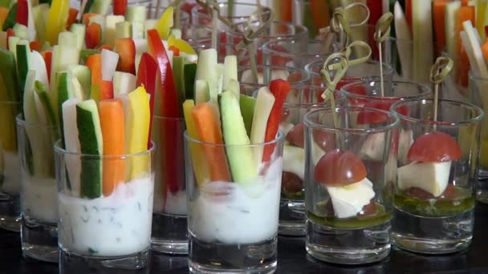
sensor-to-red bell pepper stick at [148, 82] distance (cm)	72
sensor-to-shot glass at [349, 183] distance (cm)	73
sensor-to-cucumber stick at [90, 148] distance (cm)	69
sensor-to-carrot stick at [112, 143] distance (cm)	69
